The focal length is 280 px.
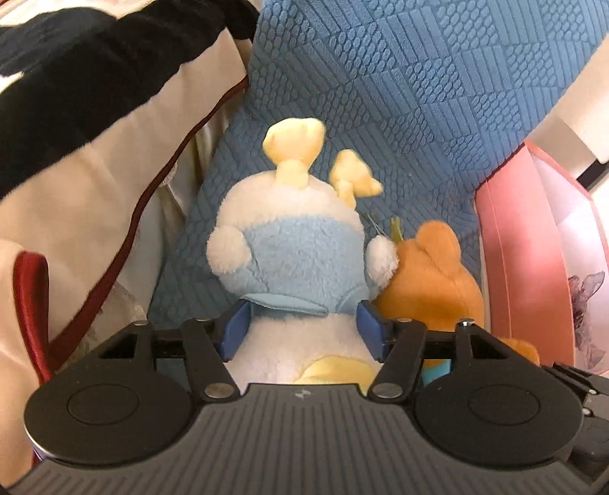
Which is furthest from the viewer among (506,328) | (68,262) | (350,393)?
(506,328)

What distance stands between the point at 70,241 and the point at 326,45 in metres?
0.303

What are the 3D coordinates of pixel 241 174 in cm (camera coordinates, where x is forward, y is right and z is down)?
(30.3, -6.6, -7.7)

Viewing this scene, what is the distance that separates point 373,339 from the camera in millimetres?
109

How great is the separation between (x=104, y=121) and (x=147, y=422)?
176 mm

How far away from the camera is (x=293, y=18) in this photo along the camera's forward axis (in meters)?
0.231

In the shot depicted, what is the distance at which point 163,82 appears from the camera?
0.602ft

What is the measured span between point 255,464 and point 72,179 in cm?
16.4

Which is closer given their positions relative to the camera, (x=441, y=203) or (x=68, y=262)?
(x=68, y=262)

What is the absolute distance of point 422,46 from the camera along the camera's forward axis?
237 millimetres

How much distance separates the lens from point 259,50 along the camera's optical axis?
26.6 cm

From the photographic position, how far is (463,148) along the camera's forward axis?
34.2 centimetres

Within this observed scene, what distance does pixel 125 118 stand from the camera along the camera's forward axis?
15.5cm

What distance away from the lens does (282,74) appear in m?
0.293

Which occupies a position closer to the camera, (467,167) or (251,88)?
(251,88)

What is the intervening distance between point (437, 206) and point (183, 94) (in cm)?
32.7

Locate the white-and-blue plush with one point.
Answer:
(297,267)

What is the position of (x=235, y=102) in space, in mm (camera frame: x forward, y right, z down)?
(323, -84, -179)
